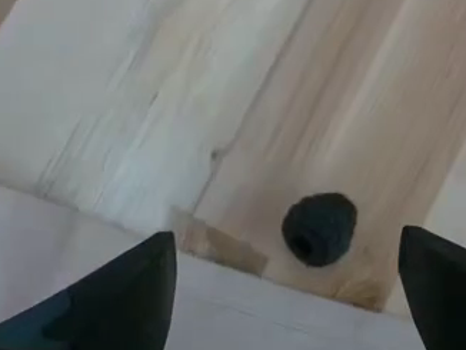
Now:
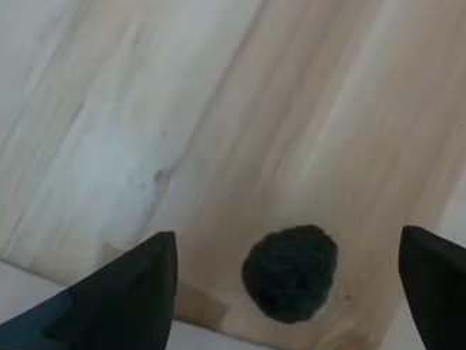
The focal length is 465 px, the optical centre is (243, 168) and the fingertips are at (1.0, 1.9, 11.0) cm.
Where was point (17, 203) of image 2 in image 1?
[105, 172]
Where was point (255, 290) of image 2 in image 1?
[291, 241]
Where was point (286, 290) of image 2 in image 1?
[316, 242]
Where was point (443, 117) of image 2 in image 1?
[442, 110]
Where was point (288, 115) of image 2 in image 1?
[317, 107]
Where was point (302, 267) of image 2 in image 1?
[328, 225]
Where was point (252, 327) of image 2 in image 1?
[288, 273]
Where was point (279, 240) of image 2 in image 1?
[311, 203]
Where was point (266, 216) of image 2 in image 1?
[301, 184]
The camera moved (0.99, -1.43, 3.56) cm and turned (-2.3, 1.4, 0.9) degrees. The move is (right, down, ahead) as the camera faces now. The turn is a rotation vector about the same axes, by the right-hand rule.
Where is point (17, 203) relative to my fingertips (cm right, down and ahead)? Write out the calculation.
In image 1: (105, 172)
Lens distortion: small
Corrected for the turn = (105, 172) rotated by (2.3, -1.4, -0.9) degrees = (92, 156)
Parallax in x = 92 − 17 = 75 px
Pixels from centre = 92 − 243 = -151 px
Depth = (focal length × move right − pixels from centre × move ahead) / parallax = (465 × 0.99 − (-151) × 3.56) / 75 = (460.35 − (-537.56)) / 75 = 997.91 / 75 = 13.3 cm
Right of the camera = (x − centre x) × depth / focal length = (17 − 243) × 13.3 / 465 = -6.5 cm
Down from the camera = (y − centre y) × depth / focal length = (203 − 168) × 13.3 / 465 = 1.0 cm
Offset = (right, down, depth) − fingertips = (-6.5, 1.0, 13.3) − (1.0, 1.9, 11.0) = (-7.5, -0.9, 2.3) cm
Would the fingertips close on that exact spot? no
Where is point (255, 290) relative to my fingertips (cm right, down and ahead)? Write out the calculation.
In image 1: (291, 241)
Lens distortion: small
Corrected for the turn = (291, 241) rotated by (2.3, -1.4, -0.9) degrees = (280, 221)
Parallax in y = 221 − 290 = -69 px
Pixels from centre = 221 − 168 = 53 px
Depth = (focal length × move down − pixels from centre × move ahead) / parallax = (465 × (-1.43) − 53 × 3.56) / (-69) = (-664.95 − 188.68) / (-69) = -853.63 / (-69) = 12.4 cm
Right of the camera = (x − centre x) × depth / focal length = (255 − 243) × 12.4 / 465 = 0.3 cm
Down from the camera = (y − centre y) × depth / focal length = (290 − 168) × 12.4 / 465 = 3.3 cm
Offset = (right, down, depth) − fingertips = (0.3, 3.3, 12.4) − (1.0, 1.9, 11.0) = (-0.7, 1.4, 1.4) cm
Would the fingertips close on that exact spot? maybe
